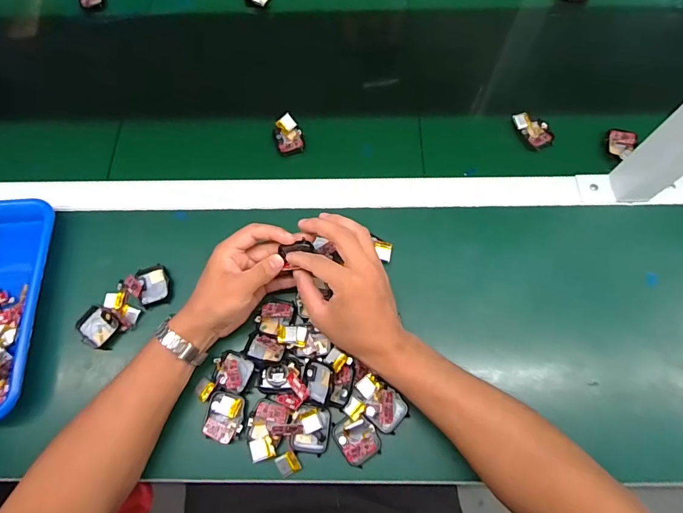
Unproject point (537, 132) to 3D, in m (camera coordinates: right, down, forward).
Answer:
(0.250, -0.158, 0.519)

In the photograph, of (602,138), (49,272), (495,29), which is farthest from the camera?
(495,29)

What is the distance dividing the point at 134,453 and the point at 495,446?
32.3cm

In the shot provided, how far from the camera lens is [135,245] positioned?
48.7cm

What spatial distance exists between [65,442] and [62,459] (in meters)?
0.013

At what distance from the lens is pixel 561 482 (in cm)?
31.4

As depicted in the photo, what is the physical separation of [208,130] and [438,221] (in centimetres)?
31.8

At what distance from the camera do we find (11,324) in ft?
1.438

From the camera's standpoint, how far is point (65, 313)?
458 millimetres

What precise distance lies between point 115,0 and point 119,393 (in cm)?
60.8

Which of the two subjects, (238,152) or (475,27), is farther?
(475,27)

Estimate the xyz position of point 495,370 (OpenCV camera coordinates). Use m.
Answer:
(0.163, 0.121, 0.430)

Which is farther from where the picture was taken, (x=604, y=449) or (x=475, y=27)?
(x=475, y=27)

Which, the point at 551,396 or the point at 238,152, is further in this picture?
the point at 238,152

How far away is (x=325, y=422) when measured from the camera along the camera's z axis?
403 mm

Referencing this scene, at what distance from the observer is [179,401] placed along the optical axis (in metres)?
0.416

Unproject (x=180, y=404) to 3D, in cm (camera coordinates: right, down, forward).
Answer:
(-16.5, 15.1, 41.5)

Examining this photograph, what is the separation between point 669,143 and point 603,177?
0.293 feet

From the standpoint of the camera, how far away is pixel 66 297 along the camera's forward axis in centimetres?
46.1

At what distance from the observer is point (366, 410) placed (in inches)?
16.13

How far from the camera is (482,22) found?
1090 mm

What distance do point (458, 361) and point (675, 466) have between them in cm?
21.8

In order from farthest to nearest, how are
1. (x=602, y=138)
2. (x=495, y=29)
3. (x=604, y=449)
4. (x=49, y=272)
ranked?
(x=495, y=29), (x=602, y=138), (x=49, y=272), (x=604, y=449)
